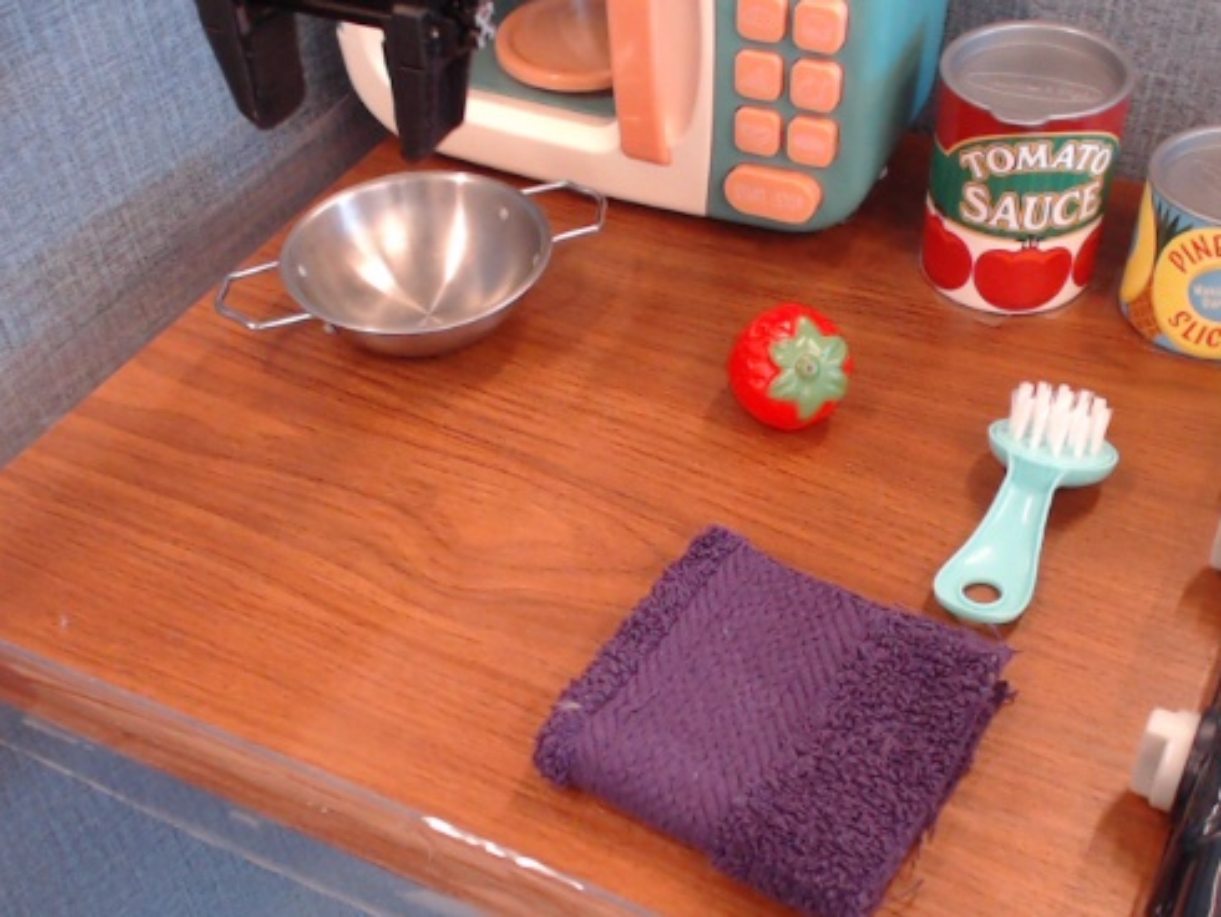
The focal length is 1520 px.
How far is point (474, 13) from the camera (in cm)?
43.0
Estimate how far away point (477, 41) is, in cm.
43.4
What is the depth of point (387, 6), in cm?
43.7
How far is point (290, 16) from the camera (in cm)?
47.5
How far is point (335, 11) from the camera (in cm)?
44.5
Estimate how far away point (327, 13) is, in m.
0.45
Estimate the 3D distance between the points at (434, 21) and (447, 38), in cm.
0.9
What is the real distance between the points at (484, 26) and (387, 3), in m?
0.03
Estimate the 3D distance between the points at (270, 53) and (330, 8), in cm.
3.5
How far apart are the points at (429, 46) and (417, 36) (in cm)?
0.4
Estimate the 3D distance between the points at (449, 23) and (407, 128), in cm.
3.6
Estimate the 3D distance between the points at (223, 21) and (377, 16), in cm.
4.9
